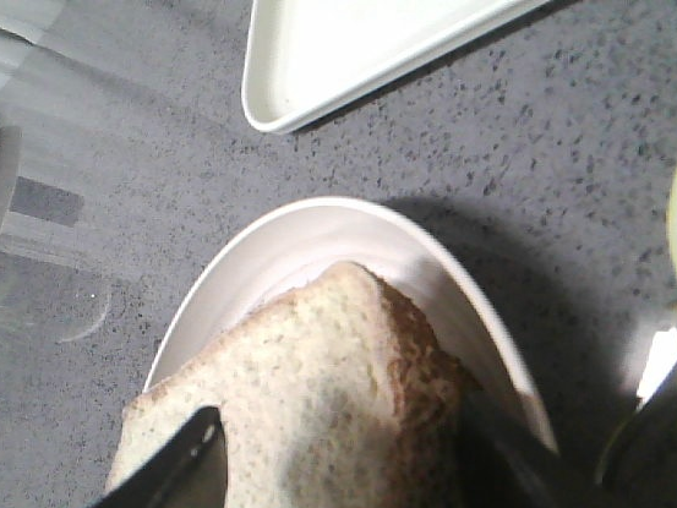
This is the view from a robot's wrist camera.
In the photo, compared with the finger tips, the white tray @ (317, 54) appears higher.
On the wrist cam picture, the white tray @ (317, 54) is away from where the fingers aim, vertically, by 7.0cm up.
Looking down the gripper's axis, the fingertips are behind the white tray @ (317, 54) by 17.6cm.
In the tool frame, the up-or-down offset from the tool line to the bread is 0.4cm up.
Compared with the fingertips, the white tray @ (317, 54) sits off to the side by 1.1cm left.
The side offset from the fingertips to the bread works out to 0.3cm left.
